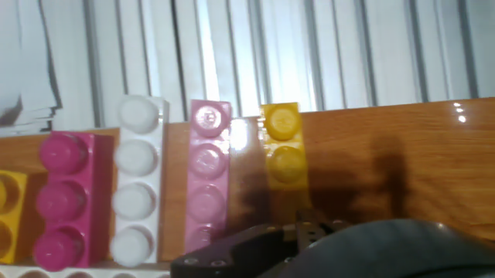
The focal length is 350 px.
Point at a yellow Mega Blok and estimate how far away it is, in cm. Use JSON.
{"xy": [21, 184], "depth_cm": 24.4}
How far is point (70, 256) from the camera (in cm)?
22.9
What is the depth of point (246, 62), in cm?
29.7
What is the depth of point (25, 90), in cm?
27.7
